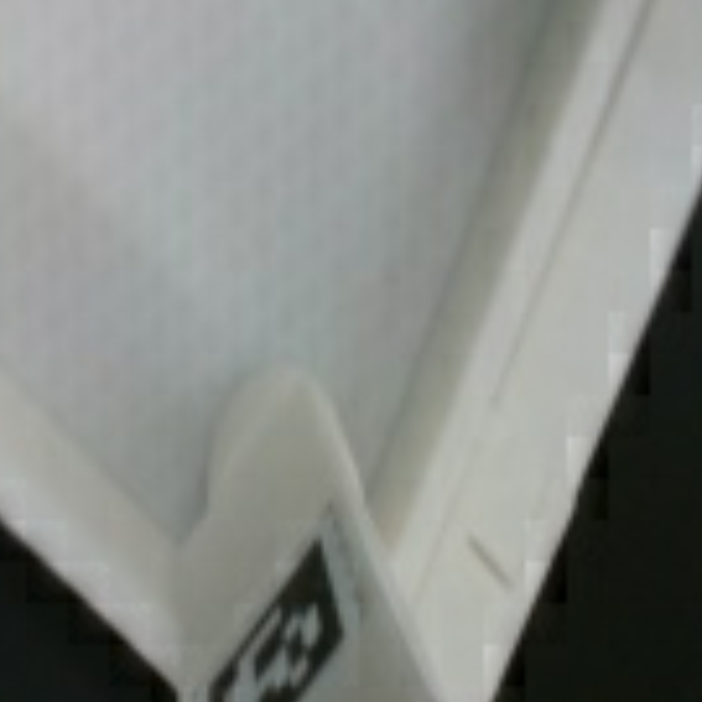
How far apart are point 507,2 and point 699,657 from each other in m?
0.11

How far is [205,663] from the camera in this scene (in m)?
0.13

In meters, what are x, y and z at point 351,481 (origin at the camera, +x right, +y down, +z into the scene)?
(0.000, 0.012, 0.131)

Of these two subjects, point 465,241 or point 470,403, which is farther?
point 465,241

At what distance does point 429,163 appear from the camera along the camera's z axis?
19.0cm

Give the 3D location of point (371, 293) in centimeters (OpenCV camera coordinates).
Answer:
(0.5, -0.7, 19.1)

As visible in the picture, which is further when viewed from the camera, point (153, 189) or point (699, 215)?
point (699, 215)

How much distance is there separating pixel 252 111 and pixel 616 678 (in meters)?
0.12

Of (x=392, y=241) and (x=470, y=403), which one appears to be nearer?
(x=470, y=403)

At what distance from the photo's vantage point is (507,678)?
0.21 metres

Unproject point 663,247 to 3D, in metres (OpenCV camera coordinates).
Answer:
(0.062, -0.012, 0.170)

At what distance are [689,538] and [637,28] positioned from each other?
0.08m

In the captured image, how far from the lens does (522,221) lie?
167mm

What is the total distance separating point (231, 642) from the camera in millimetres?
124

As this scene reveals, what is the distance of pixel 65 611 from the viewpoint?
189mm

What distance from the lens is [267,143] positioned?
183 millimetres

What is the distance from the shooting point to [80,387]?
182 mm

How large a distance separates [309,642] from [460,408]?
0.07 meters

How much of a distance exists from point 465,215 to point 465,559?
46 millimetres

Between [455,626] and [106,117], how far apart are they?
9.7 cm

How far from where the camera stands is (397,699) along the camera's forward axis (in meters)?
0.09
